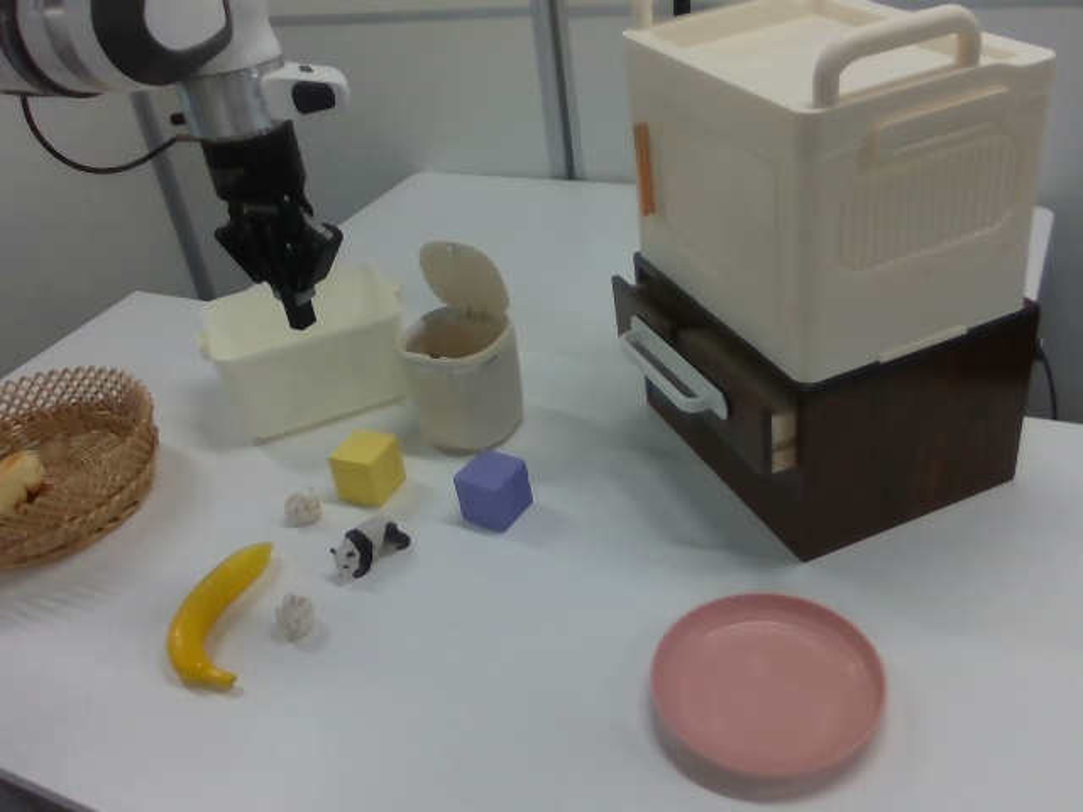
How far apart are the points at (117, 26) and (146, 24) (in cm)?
1.8
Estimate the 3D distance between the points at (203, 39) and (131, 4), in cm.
5.6
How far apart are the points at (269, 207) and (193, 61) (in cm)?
15.2
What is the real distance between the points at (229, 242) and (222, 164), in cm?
9.8
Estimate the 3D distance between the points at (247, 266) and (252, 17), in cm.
21.6
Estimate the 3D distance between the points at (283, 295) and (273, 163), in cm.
12.6
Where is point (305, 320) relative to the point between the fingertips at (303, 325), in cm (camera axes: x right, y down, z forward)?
0.5, -0.3, -1.5
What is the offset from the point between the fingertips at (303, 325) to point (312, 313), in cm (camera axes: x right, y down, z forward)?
1.0, -1.0, -1.1
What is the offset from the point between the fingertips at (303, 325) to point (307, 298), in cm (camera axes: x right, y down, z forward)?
0.7, -2.2, -1.9
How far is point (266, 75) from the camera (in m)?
0.788
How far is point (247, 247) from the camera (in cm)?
90.3
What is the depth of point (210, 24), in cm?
71.9
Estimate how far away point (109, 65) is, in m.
0.684
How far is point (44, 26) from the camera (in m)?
0.685
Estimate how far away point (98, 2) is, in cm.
66.3
